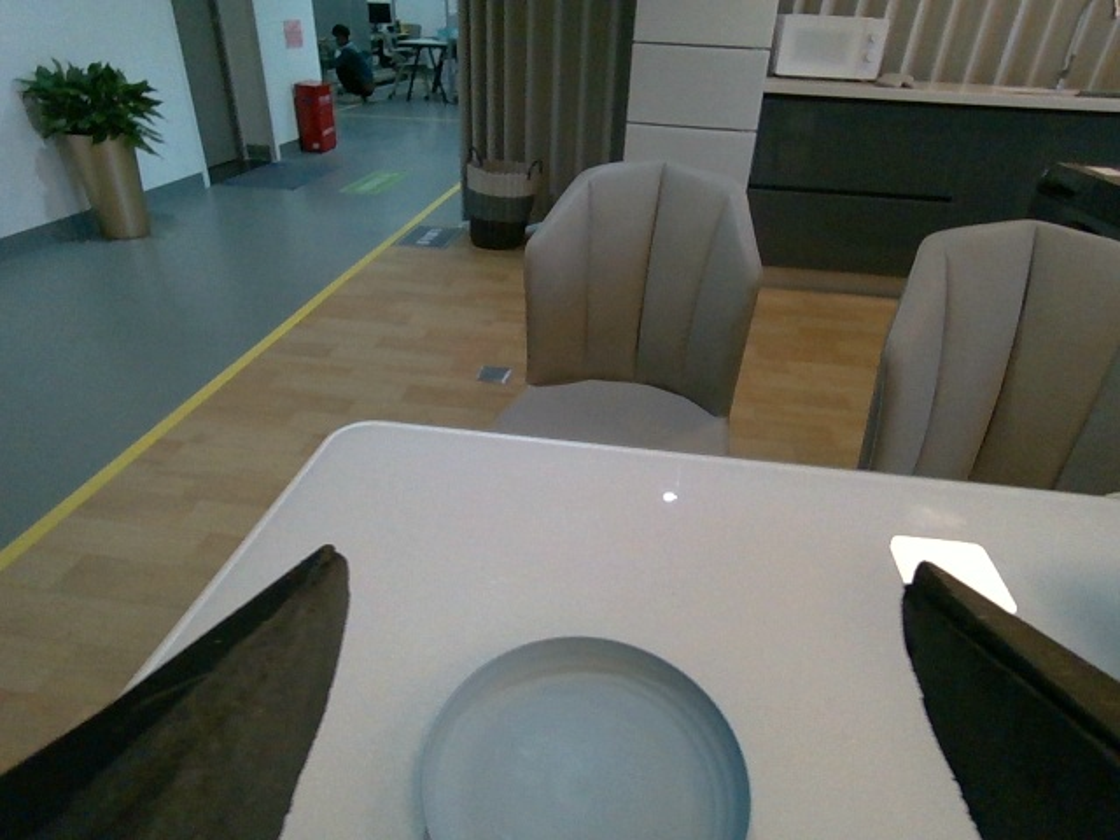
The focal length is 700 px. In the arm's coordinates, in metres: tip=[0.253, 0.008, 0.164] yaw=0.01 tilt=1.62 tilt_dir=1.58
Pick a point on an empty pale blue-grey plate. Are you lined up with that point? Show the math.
Empty pale blue-grey plate: at (581, 742)
Where the gripper would land if lowered vertically: below the picture
Error right in the picture ≈ 0.018 m
Error up in the picture ≈ 0.233 m
Picture right, in the arm's axes = (cos(yaw), sin(yaw)) = (cos(0.01), sin(0.01)) = (1.000, 0.010)
Picture up, in the arm's axes = (-sin(yaw), cos(yaw)) = (-0.010, 1.000)
Move = error right × picture right + error up × picture up = 0.018 × (1.000, 0.010) + 0.233 × (-0.010, 1.000) = (0.016, 0.233) m
New position = tip + move = (0.253, 0.008) + (0.016, 0.233) = (0.269, 0.241) m
Distance to move = √(0.016² + 0.233²) = 0.234 m
Lined up (within 0.02 m)? 0.234 ≥ 0.02, so no
